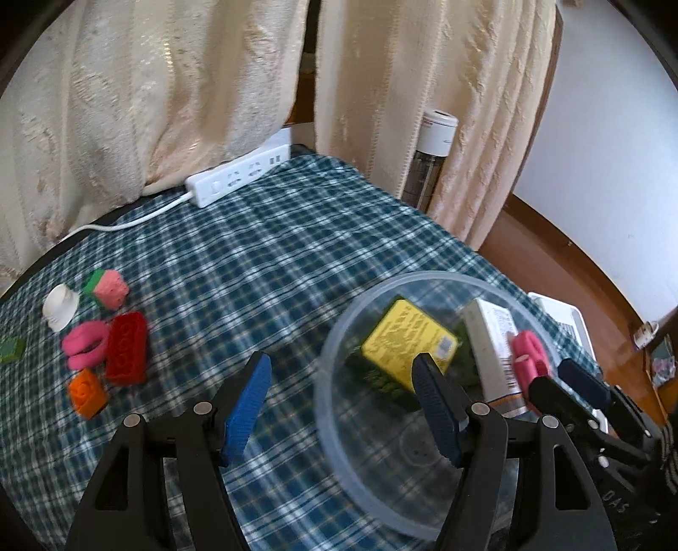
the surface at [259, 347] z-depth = 204 millimeters
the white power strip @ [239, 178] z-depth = 356 millimeters
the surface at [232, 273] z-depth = 253 millimeters
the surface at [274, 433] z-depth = 159 millimeters
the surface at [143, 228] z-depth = 292 millimeters
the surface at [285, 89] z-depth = 293 millimeters
